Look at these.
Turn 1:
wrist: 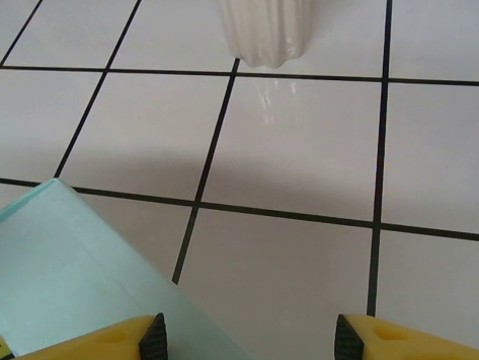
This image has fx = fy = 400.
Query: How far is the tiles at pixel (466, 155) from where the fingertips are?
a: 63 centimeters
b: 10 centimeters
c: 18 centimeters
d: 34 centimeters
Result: c
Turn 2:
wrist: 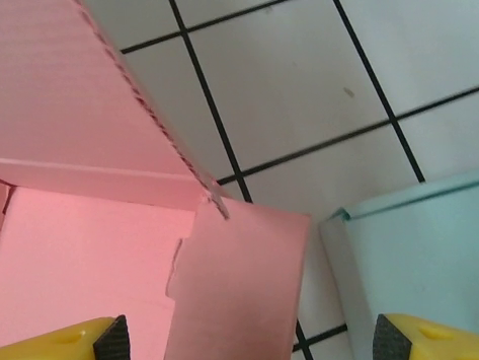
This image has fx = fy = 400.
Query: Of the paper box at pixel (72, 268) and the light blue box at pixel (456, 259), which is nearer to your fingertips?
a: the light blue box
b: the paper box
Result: a
